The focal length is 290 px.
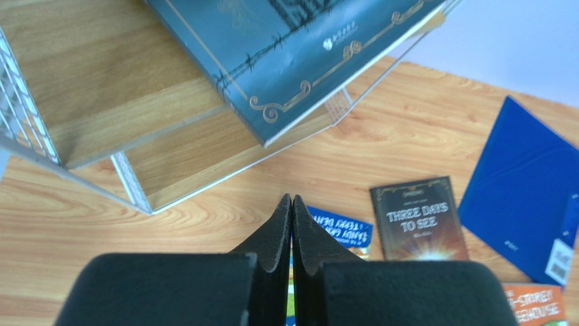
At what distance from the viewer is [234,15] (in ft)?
0.53

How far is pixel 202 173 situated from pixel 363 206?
24.8cm

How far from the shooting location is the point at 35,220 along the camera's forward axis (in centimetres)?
34.5

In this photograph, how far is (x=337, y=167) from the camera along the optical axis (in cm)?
46.5

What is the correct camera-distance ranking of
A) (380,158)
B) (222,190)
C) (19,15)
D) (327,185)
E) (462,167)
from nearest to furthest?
(19,15), (222,190), (327,185), (380,158), (462,167)

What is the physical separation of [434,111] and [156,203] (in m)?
0.49

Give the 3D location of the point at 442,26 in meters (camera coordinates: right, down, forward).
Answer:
(0.241, -0.225, 0.470)

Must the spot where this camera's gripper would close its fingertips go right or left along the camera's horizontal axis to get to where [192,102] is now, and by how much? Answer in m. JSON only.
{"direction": "left", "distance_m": 0.060}

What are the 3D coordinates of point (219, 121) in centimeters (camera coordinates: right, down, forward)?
(-10.7, -6.4, 42.2)

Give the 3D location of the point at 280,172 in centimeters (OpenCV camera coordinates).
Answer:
(-2.0, 1.0, 43.9)

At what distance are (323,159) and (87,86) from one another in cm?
34.1

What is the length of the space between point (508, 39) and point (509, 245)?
13.88 inches

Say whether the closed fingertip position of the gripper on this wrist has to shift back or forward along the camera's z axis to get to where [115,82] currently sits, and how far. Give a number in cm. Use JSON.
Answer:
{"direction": "forward", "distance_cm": 1.9}

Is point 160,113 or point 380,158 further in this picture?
point 380,158

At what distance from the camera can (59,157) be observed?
153 mm

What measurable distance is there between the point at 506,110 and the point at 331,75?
23.75 inches

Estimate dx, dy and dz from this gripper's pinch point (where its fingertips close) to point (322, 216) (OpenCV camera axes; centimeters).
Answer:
(4.1, 5.1, 26.2)

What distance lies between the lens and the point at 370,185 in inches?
18.60

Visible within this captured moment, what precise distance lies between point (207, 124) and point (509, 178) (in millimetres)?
553

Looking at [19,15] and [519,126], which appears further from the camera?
[519,126]

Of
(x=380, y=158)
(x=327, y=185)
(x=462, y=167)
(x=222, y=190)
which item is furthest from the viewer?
(x=462, y=167)

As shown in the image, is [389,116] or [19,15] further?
[389,116]

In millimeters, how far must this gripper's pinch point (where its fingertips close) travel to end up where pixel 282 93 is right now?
58

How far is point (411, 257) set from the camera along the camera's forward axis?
1.480ft

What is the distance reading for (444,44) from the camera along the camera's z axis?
1.670 ft

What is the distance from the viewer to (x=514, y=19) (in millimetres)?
448

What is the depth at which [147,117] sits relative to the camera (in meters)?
0.17
